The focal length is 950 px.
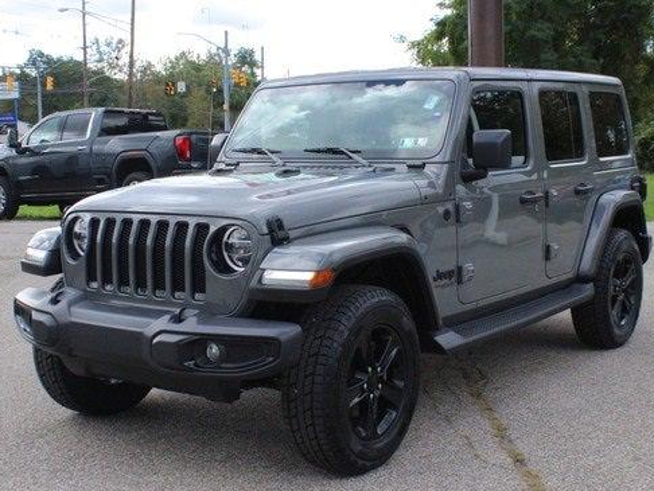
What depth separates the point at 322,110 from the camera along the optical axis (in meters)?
5.30

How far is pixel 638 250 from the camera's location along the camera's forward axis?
681cm

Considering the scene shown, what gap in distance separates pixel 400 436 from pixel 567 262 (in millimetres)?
2215

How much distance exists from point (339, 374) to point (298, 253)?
20.9 inches

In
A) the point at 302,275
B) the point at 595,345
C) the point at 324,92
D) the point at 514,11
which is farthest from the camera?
the point at 514,11

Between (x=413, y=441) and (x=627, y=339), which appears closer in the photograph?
(x=413, y=441)

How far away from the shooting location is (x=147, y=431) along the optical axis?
477 centimetres

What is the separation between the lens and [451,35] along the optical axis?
42272mm

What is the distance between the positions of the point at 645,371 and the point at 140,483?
3.35 metres

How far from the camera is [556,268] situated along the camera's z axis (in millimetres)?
5865

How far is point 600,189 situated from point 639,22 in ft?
130

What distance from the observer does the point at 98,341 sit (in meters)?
3.97

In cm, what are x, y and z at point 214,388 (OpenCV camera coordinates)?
(-45, 58, 381)

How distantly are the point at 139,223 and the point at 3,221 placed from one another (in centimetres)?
1352

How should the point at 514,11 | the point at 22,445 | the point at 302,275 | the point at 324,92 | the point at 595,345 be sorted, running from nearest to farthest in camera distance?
the point at 302,275 < the point at 22,445 < the point at 324,92 < the point at 595,345 < the point at 514,11

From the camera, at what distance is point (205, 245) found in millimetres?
3910

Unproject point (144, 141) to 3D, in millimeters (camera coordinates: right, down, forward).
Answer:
(-2973, -1689, 15364)

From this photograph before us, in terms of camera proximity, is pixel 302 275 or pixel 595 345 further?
pixel 595 345

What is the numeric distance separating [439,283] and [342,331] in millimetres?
948

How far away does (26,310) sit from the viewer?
14.4 ft

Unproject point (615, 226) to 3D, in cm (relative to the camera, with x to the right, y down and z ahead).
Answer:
(203, -13, 670)

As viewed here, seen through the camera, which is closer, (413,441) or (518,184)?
(413,441)

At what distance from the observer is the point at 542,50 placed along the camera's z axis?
40.1 metres
